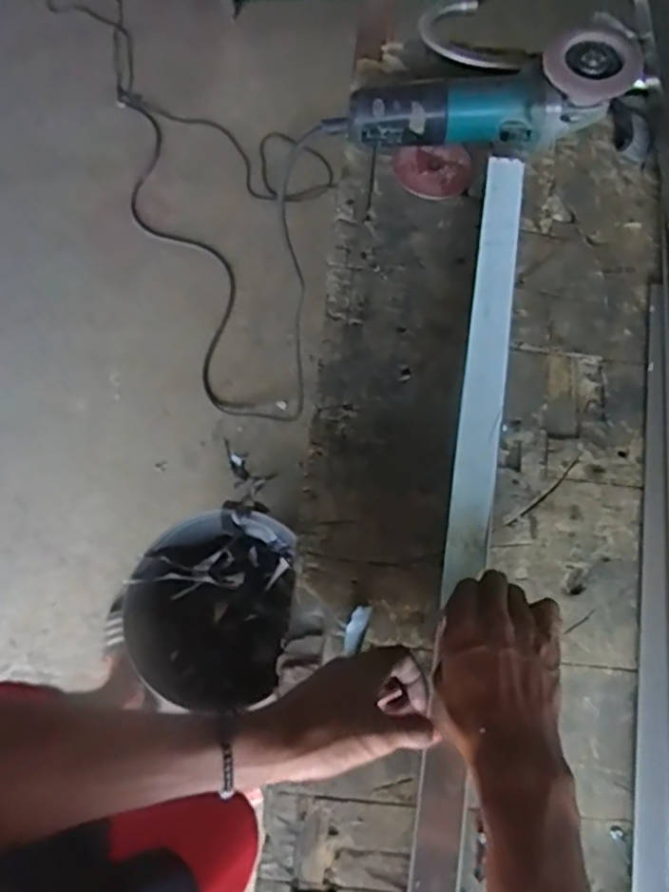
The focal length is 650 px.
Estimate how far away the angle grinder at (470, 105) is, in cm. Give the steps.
Edge pixels: (334, 131), (638, 44)
Physical span ~ 33.3 cm
Apparent span = sqrt((638 - 334)**2 + (131 - 44)**2) = 316 px
Depth = focal length * physical span / apparent span = 650 * 33.3 / 316 = 68.5 cm
